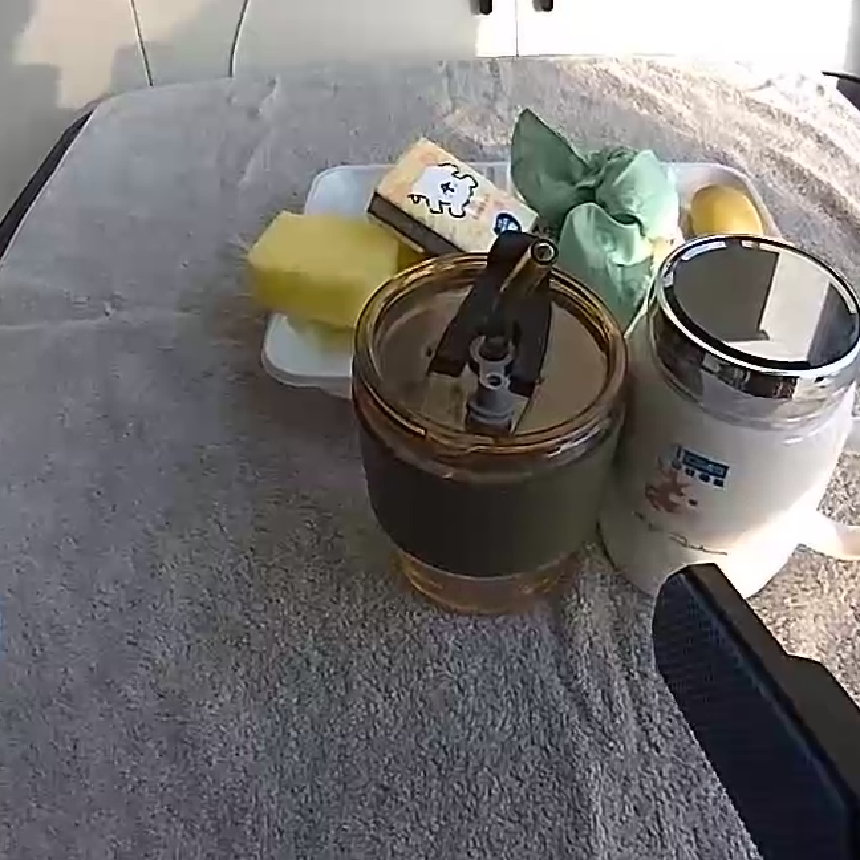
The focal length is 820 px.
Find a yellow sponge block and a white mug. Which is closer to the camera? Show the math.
Yellow sponge block: at (315, 267), depth: about 38.8 cm
White mug: at (742, 345), depth: about 22.1 cm
Compare the depths: 22.1 < 38.8
Answer: white mug
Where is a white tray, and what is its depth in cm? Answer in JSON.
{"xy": [300, 351], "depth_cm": 39.0}
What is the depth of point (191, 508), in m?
0.353
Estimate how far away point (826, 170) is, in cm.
50.6
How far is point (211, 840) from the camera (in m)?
0.238
